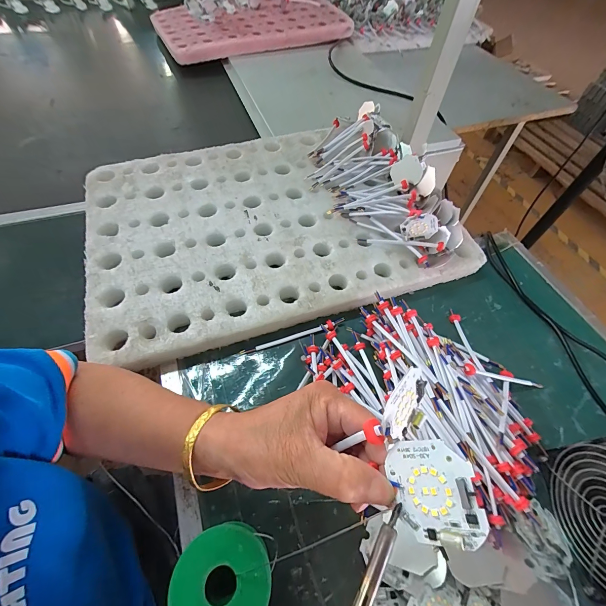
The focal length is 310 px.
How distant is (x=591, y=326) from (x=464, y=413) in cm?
29.9

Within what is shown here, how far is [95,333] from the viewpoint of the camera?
351mm

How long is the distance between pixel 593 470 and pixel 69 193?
0.847m

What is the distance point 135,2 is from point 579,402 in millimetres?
1820

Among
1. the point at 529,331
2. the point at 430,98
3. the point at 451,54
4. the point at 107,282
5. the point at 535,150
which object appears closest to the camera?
the point at 107,282

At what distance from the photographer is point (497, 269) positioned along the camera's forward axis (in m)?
0.492

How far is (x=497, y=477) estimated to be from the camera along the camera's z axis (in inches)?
10.98

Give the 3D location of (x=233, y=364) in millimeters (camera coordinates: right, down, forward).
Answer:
(-87, 77, 382)

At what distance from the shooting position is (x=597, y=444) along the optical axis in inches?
10.78

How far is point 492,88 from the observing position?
120.1cm

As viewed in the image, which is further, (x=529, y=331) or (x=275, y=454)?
(x=529, y=331)

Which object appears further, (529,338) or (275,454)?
(529,338)

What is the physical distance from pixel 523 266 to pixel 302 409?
1.608ft

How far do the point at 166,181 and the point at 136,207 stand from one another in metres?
0.070

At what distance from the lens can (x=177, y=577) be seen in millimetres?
213

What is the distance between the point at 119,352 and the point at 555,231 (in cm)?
210.7

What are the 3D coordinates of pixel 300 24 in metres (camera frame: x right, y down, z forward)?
(-0.009, -0.863, 0.947)

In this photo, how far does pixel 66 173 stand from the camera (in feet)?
1.946

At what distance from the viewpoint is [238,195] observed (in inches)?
19.29

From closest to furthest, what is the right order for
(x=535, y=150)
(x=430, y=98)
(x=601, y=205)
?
(x=430, y=98), (x=601, y=205), (x=535, y=150)

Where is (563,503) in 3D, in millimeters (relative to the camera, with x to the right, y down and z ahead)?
(254, 195, 298)

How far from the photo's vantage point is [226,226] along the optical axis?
455 millimetres
